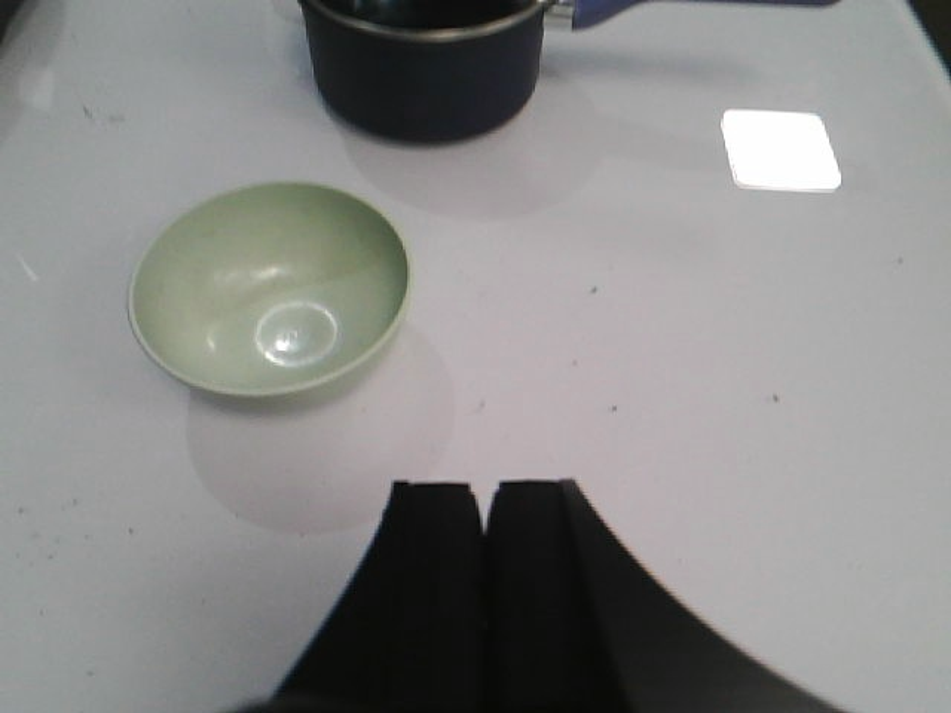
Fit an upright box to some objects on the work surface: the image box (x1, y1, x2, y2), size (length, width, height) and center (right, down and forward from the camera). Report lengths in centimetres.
green bowl: [129, 183, 410, 397], [13.1, 11.3, 4.6], [-10.4, -3.4, 39.4] cm

